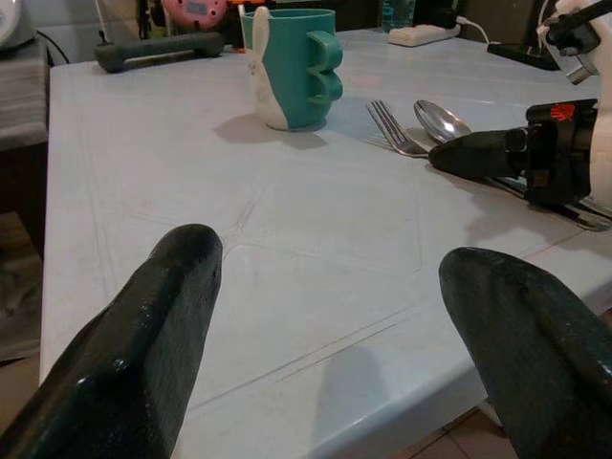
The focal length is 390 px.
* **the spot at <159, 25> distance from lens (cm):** 70.9
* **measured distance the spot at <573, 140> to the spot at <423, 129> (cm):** 15.6
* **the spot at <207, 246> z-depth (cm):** 9.3
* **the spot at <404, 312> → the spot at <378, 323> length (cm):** 1.5
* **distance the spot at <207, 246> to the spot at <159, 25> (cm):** 76.6
